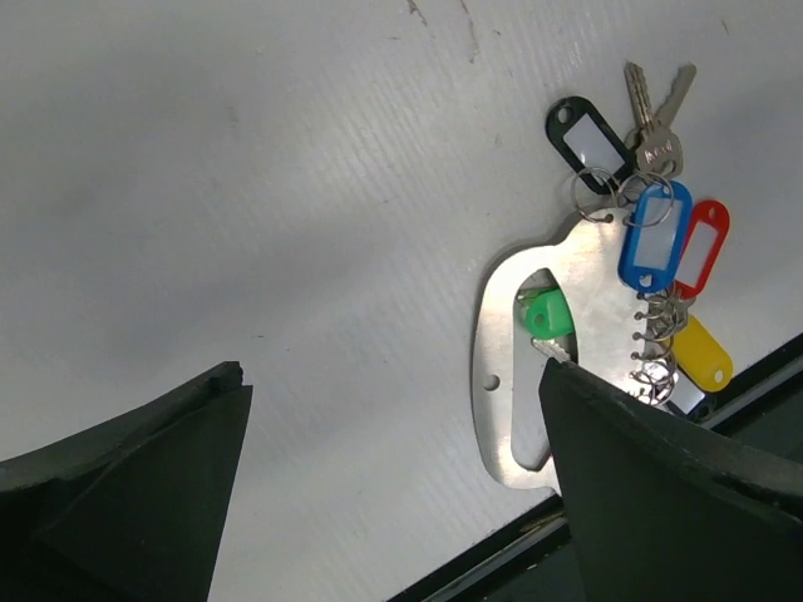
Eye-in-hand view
1. How far from the camera would you say the blue key tag @ (655, 235) is?
approx. 22.9 cm
2. How far from the camera would you say the yellow tag @ (703, 360) is?
approx. 26.9 cm
3. lateral offset of the yellow tag @ (703, 360) from the gripper fingers?
14.9 cm right
